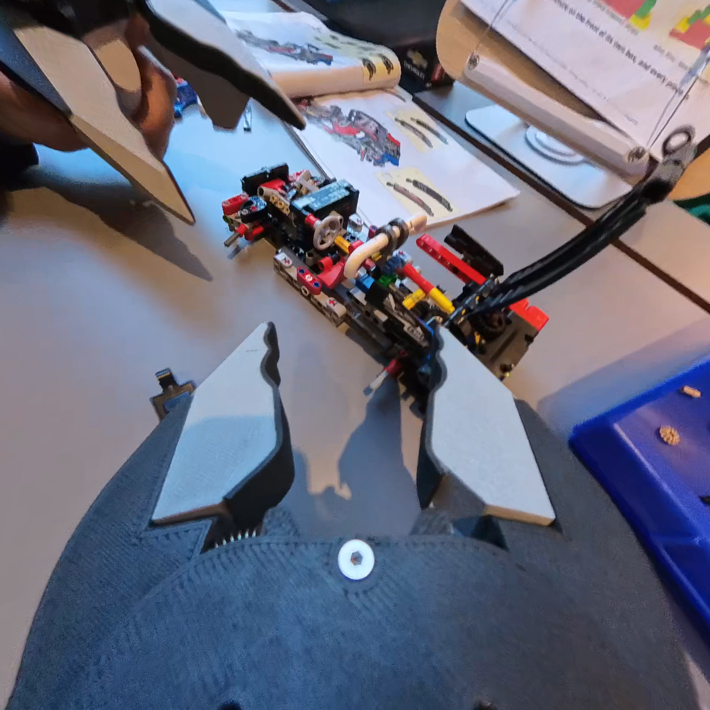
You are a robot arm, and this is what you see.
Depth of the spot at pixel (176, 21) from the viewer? 0.167 m.
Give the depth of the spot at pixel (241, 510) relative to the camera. 0.064 m.
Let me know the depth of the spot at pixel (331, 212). 0.217 m.
